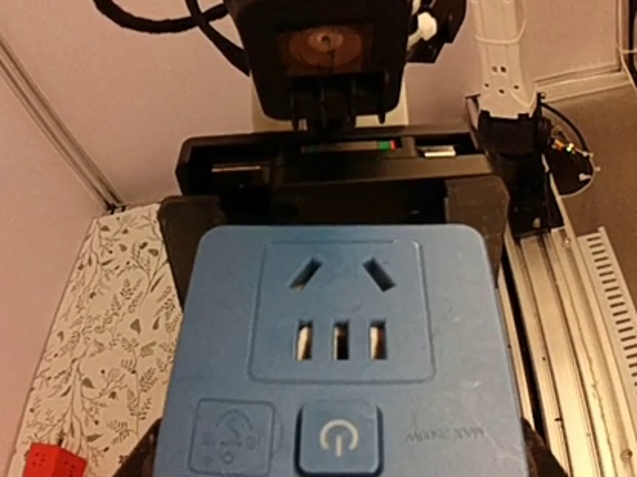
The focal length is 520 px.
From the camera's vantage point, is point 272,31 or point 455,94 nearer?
point 272,31

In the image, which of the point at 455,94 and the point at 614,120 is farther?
the point at 455,94

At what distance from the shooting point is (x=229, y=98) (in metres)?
0.864

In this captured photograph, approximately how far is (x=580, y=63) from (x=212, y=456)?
883 mm

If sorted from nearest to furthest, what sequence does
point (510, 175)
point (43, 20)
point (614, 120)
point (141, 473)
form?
point (141, 473) → point (510, 175) → point (614, 120) → point (43, 20)

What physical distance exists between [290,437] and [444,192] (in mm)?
94

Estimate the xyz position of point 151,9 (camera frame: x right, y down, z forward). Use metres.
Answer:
(-0.266, -0.352, 0.735)

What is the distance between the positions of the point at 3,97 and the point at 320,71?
0.907 metres

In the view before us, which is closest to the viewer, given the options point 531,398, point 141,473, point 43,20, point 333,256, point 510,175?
point 141,473

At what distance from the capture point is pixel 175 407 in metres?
0.080

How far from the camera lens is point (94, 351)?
76.4 centimetres

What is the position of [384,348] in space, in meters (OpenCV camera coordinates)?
(0.011, 0.019, 0.086)

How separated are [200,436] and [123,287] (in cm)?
82.4

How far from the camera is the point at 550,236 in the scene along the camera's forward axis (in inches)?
24.15

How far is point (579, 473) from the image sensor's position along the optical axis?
0.433 metres

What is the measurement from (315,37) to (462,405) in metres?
0.076

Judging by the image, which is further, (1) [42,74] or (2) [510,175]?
(1) [42,74]

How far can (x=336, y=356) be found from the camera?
0.283ft

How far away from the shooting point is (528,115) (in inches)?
21.51

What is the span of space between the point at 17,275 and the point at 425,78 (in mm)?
761

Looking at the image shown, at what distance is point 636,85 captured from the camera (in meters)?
0.718

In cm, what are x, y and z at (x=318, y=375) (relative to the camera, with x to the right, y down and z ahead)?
(0.0, 2.2, 8.3)

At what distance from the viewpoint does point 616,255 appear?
56.3cm
